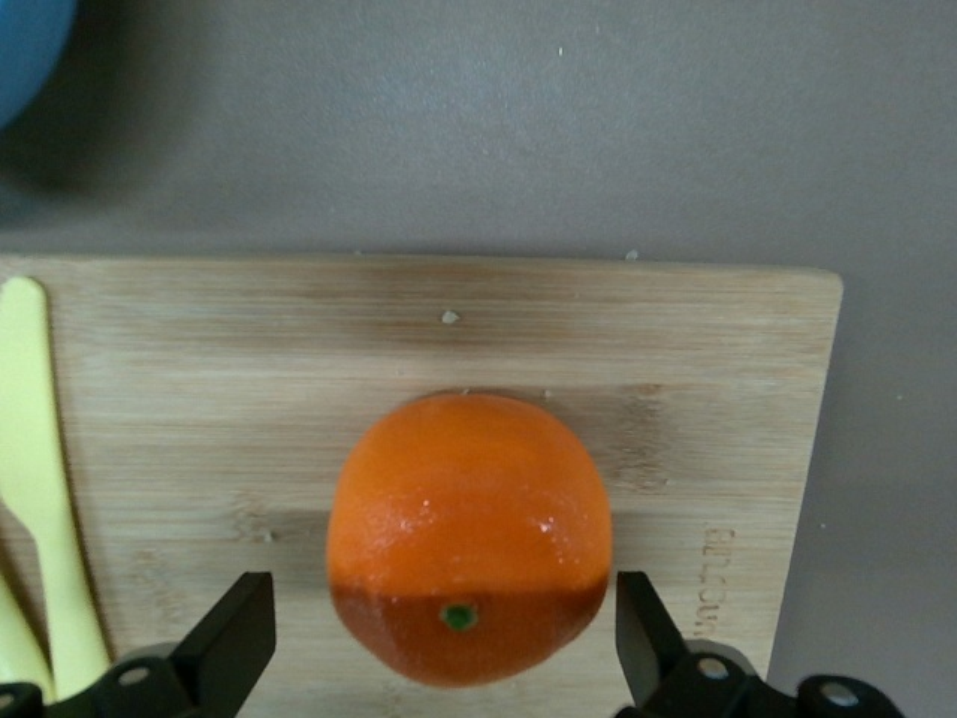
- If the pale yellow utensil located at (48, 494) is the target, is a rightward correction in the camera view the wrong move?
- yes
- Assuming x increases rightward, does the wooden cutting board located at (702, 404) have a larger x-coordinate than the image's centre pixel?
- yes
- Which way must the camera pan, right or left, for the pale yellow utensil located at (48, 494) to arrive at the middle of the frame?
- left
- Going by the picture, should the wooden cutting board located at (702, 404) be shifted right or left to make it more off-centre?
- right
